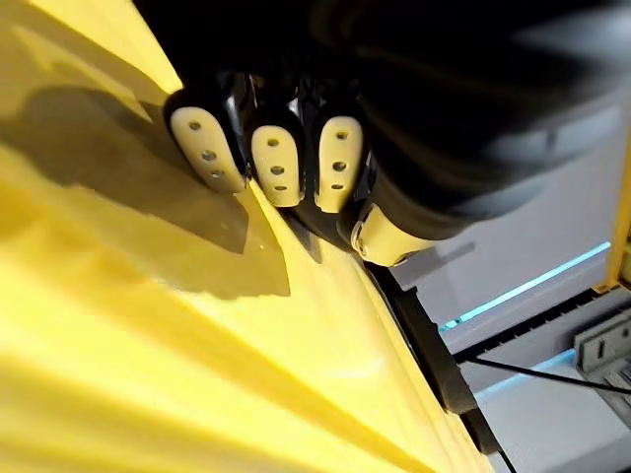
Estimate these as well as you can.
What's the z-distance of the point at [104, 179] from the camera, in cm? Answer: Looks like 7.7 cm.
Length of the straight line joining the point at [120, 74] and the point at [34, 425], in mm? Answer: About 109 mm.
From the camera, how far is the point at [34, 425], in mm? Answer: 47 mm or so.
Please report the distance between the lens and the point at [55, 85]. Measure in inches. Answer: About 3.1 in from the camera.
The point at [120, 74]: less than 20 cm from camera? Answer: yes
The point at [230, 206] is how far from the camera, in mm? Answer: Depth: 115 mm.
